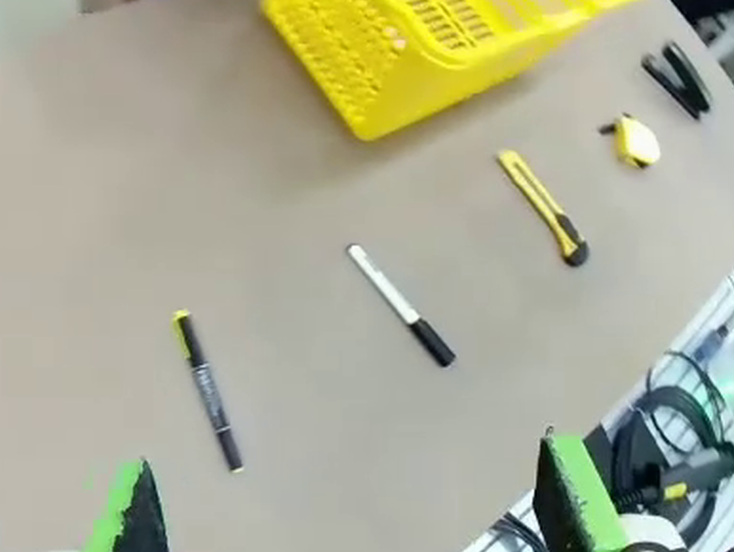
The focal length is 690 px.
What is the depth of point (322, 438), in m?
0.543
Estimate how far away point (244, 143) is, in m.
0.622
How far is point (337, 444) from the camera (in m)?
0.545
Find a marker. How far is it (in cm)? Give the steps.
Location: (409, 316)
Endpoints: (349, 245), (450, 362)
Size in the image = sqrt((450 - 349)^2 + (362 - 245)^2) = 155 px
Physical size: about 13.7 cm
Depth = focal length * physical size / size in the image = 690 * 13.7 / 155 = 61.0 cm
